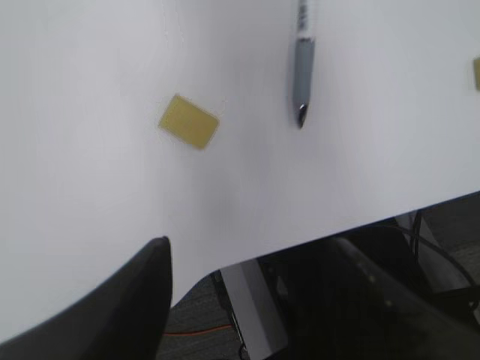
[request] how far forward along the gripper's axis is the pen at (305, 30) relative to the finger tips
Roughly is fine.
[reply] 13 cm
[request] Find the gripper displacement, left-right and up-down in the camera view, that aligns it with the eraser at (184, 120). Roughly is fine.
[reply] 4 cm left, then 2 cm up
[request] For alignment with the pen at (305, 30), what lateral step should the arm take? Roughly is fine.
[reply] 3 cm right
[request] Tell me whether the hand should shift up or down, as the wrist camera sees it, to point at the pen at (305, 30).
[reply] up
